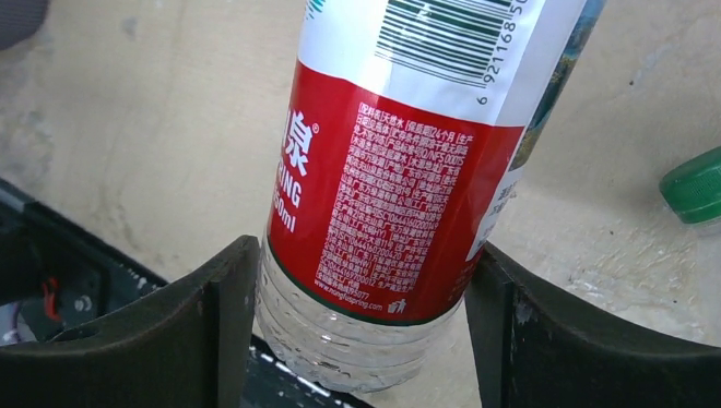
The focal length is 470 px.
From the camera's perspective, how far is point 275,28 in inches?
11.22

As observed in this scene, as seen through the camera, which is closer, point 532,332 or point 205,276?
point 532,332

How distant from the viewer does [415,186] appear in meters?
0.09

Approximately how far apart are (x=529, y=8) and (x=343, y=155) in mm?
43

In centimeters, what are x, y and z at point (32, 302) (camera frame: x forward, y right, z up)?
(45.5, -31.6, -9.5)

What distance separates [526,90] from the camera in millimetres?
86

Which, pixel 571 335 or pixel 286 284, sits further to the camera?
pixel 286 284

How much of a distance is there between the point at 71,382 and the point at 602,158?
219mm

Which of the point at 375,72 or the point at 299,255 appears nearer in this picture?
the point at 375,72

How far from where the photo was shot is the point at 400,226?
3.91 inches

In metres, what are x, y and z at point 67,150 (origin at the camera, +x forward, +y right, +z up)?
(0.408, -0.254, 0.047)

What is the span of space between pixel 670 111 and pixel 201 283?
0.20 metres

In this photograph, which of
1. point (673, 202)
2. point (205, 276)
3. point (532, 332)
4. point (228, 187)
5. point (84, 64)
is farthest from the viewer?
point (84, 64)

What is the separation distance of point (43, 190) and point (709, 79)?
503mm

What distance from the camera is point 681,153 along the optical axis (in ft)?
0.65

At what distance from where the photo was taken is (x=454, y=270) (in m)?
0.11

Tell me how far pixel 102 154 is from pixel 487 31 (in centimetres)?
38.6

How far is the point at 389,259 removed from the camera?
0.340 ft

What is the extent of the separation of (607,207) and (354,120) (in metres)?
0.17

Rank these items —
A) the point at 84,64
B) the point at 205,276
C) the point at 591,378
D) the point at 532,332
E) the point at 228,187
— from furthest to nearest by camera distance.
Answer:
1. the point at 84,64
2. the point at 228,187
3. the point at 205,276
4. the point at 532,332
5. the point at 591,378

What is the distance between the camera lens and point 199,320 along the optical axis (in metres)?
0.09

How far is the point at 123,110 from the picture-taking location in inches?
14.33

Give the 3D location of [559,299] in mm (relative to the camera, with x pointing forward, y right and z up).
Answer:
(94, 40, -19)
